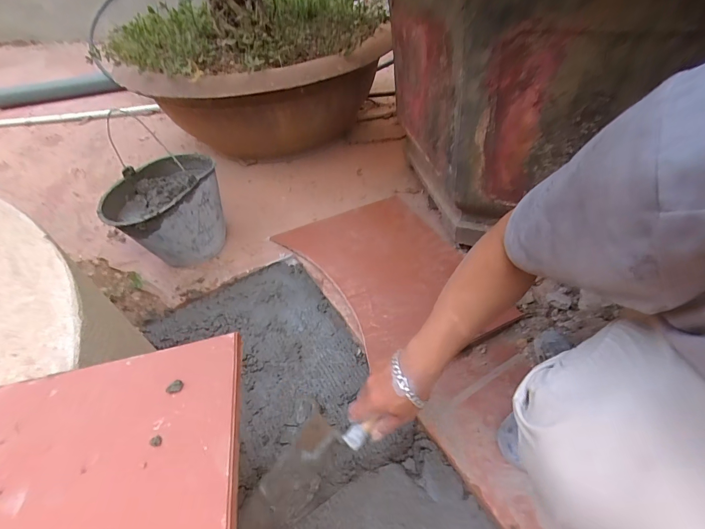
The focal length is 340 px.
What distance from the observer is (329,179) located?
1110 mm

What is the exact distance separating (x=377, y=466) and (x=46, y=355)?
45.6 cm

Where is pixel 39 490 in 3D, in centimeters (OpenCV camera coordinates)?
(-20.5, 14.8, 22.9)

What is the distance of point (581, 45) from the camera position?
0.48m

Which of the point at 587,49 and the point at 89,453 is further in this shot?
the point at 587,49

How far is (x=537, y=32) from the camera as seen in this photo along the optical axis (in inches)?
19.24

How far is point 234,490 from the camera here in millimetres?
219

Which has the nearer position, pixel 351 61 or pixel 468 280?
pixel 468 280

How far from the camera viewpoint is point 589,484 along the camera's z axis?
200 millimetres

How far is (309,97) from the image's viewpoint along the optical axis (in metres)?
0.99

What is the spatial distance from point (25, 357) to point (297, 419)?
375mm

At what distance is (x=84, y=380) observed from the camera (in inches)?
11.21

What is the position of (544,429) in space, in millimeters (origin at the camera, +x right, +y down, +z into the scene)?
(129, 111, 230)

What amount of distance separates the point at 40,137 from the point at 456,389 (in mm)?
2071

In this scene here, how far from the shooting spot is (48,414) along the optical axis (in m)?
0.27

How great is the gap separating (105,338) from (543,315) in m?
0.85

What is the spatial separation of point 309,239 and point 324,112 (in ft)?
1.61

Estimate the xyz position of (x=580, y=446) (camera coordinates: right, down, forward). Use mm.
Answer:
(140, 111, 209)

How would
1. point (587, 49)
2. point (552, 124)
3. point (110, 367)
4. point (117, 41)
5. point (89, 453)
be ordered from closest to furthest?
point (89, 453) → point (110, 367) → point (587, 49) → point (552, 124) → point (117, 41)

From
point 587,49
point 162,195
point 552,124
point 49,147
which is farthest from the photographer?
point 49,147

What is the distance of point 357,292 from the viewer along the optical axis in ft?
2.45

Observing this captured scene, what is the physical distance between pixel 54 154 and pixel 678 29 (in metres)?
1.99
